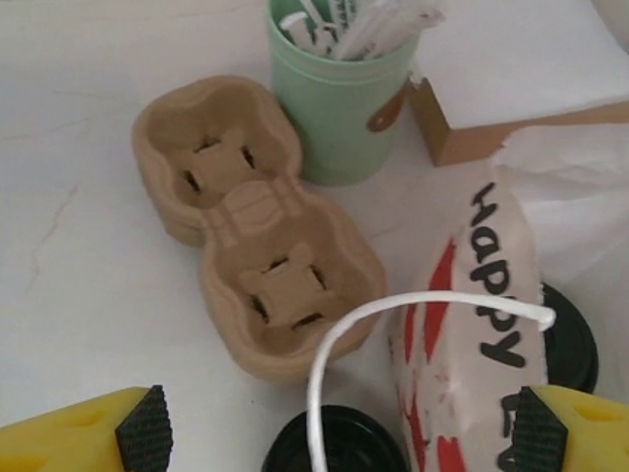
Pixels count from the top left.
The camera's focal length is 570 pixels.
Between pixel <549, 334> and pixel <234, 384>, how much farther out is the latter? Roughly is fine. roughly 106 mm
Tell me the distance between the camera and pixel <366, 182>. Roughly is fine. roughly 493 mm
Depth check: which is nearer the camera, pixel <295, 256> or pixel <493, 13>? pixel <295, 256>
Tell me the distance from the viewpoint to pixel <571, 70>. Roughly is fine. roughly 491 mm
Pixel <430, 199> — depth? Roughly is fine. roughly 489 mm
